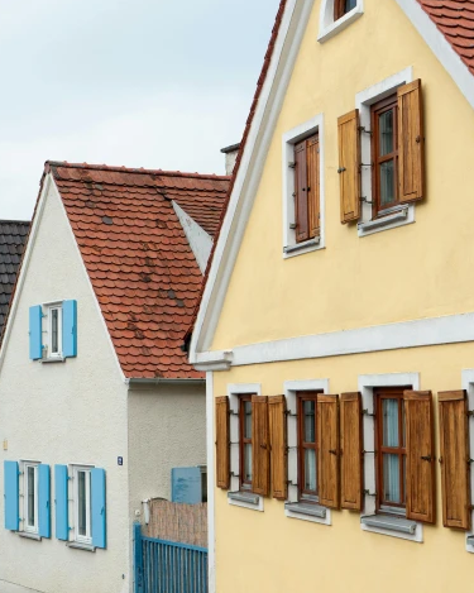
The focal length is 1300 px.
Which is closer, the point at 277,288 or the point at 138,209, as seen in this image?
the point at 277,288

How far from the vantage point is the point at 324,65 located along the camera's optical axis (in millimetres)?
13722

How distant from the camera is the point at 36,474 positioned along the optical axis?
73.1 ft

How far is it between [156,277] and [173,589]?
203 inches

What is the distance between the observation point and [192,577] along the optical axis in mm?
17223

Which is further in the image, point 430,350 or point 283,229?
point 283,229

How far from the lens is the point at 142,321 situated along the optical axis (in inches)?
776

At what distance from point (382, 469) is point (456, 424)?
1923mm

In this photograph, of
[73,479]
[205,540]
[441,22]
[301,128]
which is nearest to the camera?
[441,22]

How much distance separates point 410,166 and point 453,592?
377 centimetres

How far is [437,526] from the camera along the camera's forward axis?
1137cm

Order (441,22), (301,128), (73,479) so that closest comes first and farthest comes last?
(441,22)
(301,128)
(73,479)

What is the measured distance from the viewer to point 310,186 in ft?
46.9

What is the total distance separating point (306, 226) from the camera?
14.4 metres

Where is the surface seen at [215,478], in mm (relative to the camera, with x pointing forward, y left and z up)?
(16297, 269, -2277)

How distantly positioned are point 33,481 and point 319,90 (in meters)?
11.3

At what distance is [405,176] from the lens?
11885 mm

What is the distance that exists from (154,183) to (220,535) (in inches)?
325

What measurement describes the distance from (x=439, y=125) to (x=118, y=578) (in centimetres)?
1028

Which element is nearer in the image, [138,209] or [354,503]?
[354,503]

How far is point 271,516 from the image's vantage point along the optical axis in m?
14.9

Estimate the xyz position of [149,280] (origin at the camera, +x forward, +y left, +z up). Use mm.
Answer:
(20471, 1370, 258)

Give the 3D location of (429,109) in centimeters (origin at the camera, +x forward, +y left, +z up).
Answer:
(1159, -170, 166)
